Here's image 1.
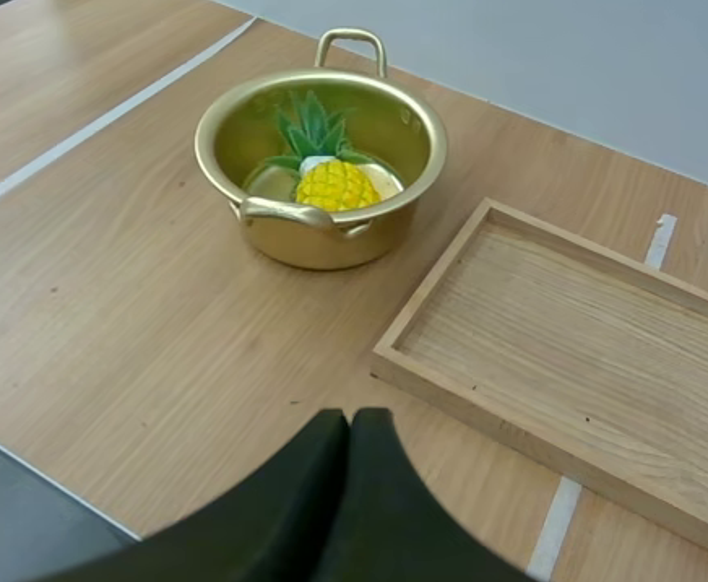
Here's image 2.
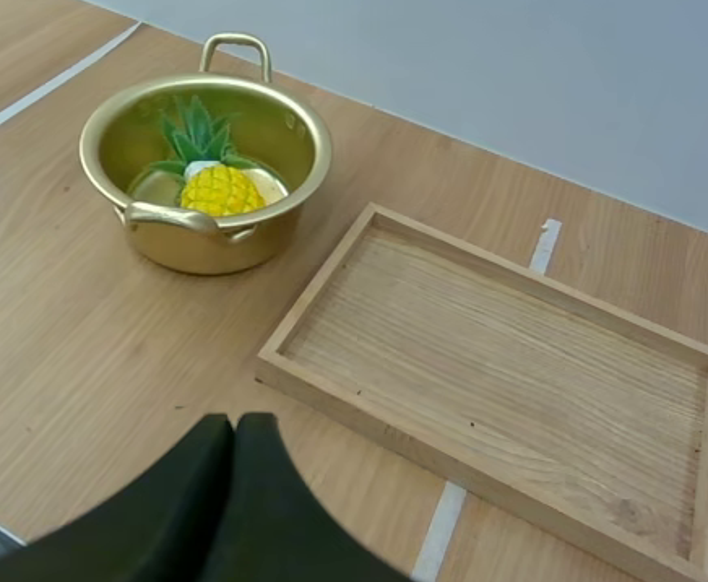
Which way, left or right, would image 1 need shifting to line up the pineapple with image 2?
Left.
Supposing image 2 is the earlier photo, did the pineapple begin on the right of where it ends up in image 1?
No.
